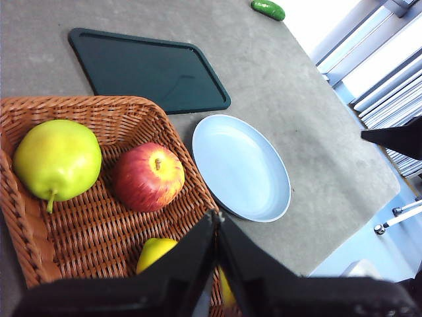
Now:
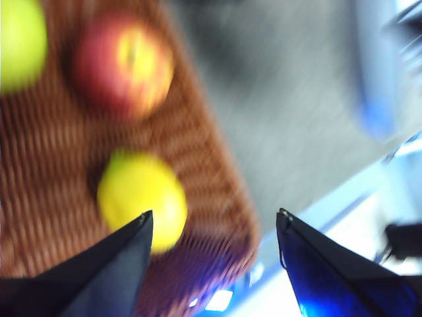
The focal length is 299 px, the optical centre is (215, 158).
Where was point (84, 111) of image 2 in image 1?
[121, 208]
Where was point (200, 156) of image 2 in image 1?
hidden
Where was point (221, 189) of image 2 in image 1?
hidden
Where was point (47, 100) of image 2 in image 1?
[96, 202]
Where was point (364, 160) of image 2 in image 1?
[349, 229]
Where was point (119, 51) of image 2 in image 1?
[151, 162]
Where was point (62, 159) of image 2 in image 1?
[108, 246]
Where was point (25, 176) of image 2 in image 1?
[82, 261]
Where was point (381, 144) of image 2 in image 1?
[361, 213]
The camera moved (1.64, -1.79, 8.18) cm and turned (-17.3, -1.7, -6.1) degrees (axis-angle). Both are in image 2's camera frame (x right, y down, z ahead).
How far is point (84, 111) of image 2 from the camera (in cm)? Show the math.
Same point in image 1: (121, 208)
Lens distortion: small
Without the rotation = (121, 208) rotated by (17.3, 1.7, 6.1) degrees = (131, 107)
Parallax in x = 131 - 84 = 47 px
Pixels from centre = 131 - 215 = -84 px
Depth = (focal length * move right - pixels from centre * move ahead) / parallax = (299 * 1.64 - (-84) * 8.18) / 47 = (490.36 - (-687.12)) / 47 = 1177.48 / 47 = 25.1 cm
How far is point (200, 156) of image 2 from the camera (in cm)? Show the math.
Same point in image 1: hidden, so can't triangulate
Depth ~ 27.2 cm
